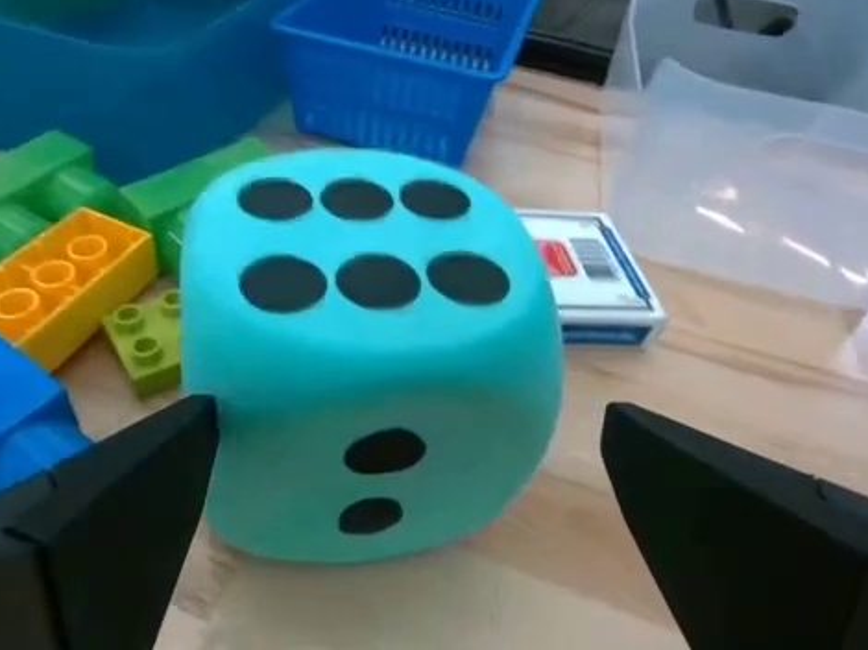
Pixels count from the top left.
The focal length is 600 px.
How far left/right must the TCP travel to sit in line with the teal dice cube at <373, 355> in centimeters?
Left: 0.7 centimeters.
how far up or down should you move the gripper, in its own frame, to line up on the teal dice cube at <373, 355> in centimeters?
Up: 1.3 centimeters.
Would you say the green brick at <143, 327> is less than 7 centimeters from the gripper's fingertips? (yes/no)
No.
